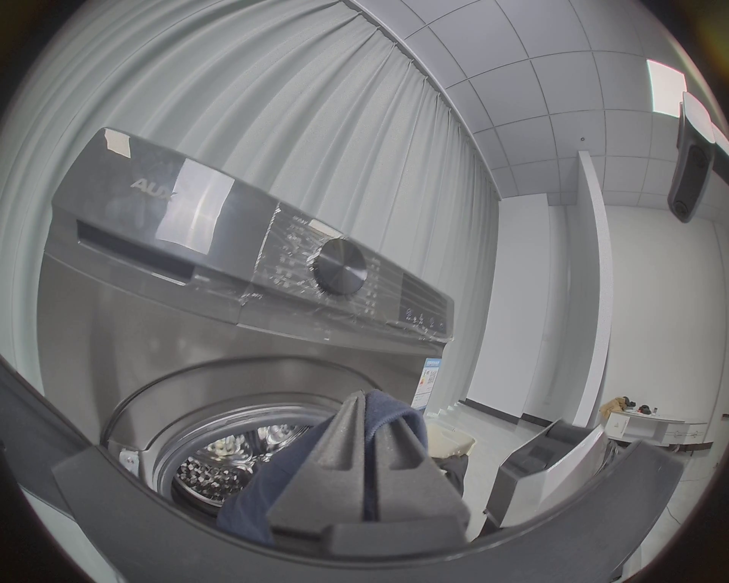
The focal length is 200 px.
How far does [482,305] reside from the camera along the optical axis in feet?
6.828

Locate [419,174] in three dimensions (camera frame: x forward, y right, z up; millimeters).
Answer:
(1156, 361, 763)

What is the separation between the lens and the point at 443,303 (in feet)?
1.203

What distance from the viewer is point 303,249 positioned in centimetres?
18.7

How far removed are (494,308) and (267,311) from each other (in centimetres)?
272.8

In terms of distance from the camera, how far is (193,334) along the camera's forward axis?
13.0 cm

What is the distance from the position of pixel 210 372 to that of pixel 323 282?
13.9 cm

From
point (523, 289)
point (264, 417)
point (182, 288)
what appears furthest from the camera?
point (523, 289)

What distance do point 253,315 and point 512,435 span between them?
237.5 centimetres

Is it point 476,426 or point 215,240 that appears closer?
point 215,240

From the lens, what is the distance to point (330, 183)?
767 millimetres

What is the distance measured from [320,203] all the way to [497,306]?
2459 mm

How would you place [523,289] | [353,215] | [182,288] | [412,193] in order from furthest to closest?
[523,289], [412,193], [353,215], [182,288]

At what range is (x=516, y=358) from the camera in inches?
74.11

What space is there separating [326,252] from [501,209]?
3.368 m

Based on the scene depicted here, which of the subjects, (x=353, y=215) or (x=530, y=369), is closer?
(x=353, y=215)

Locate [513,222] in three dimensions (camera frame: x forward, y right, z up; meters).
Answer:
(2.326, 2.138, 0.967)

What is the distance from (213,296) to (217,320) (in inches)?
0.83

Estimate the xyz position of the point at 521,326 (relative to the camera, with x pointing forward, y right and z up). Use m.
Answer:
(1.948, 1.882, -0.443)

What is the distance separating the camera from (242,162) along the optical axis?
54.8cm

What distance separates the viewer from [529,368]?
174.9 centimetres

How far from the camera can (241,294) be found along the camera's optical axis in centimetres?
15.2

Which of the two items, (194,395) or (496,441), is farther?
(496,441)
